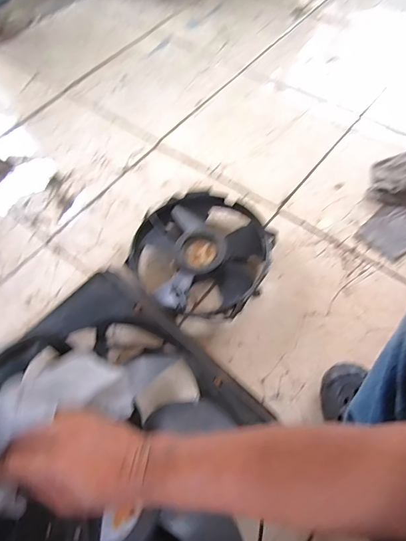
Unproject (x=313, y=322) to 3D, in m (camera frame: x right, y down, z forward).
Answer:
(0.226, 0.105, 0.775)

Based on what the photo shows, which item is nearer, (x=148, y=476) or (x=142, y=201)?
(x=148, y=476)

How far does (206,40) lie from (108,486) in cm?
129.1

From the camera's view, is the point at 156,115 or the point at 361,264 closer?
the point at 361,264

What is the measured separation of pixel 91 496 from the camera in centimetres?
32.2

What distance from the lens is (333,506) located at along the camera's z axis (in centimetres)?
27.6

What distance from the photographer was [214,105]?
1119mm

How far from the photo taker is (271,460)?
298 millimetres

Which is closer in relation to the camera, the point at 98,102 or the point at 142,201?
the point at 142,201

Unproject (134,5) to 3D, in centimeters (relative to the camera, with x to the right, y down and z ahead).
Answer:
(-23.6, -91.7, 132.0)

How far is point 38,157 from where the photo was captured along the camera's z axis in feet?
3.44

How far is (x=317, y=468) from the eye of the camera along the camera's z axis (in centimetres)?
28.0

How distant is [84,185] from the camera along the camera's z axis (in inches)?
39.22

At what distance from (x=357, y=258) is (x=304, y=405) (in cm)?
34.8

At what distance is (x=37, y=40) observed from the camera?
1234 mm

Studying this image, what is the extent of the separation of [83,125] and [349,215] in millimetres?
754

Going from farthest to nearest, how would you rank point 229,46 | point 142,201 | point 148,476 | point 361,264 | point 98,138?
point 229,46
point 98,138
point 142,201
point 361,264
point 148,476

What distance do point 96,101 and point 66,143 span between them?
0.17 metres

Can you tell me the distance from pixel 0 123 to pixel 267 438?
3.851ft

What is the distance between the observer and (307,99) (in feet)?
3.67

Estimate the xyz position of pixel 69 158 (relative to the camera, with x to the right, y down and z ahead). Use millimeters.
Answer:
(-359, -302, 1032)

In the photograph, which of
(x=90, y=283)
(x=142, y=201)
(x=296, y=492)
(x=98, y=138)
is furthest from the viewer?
(x=98, y=138)

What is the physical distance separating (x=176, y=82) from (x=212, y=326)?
0.77m
